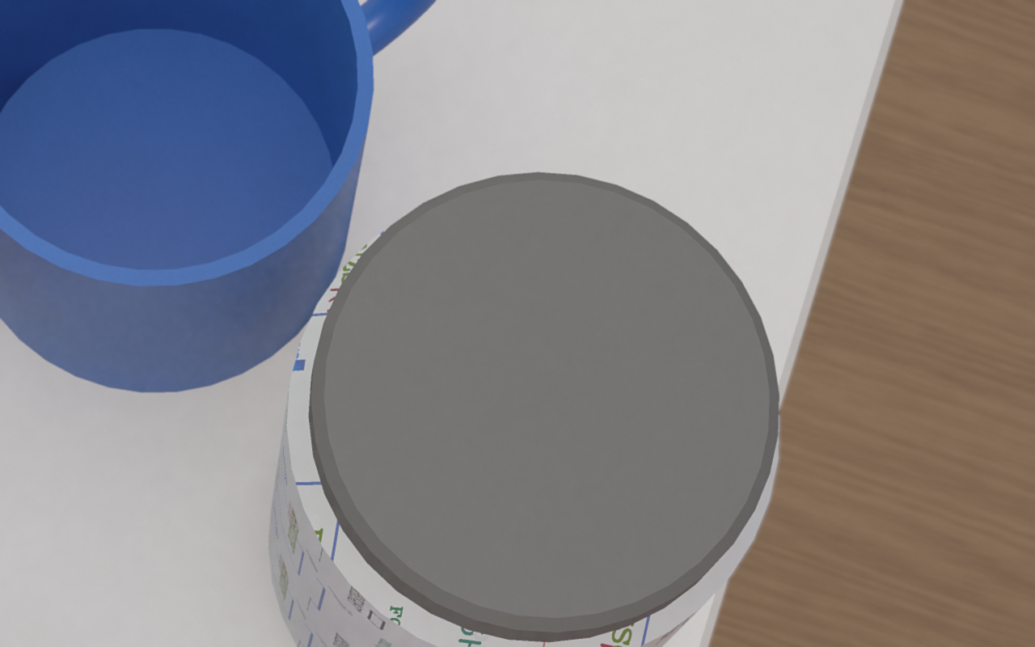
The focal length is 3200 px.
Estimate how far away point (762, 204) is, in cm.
68.0
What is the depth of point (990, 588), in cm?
142.8
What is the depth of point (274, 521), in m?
0.608
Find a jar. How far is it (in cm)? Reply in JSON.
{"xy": [523, 427], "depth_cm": 51.7}
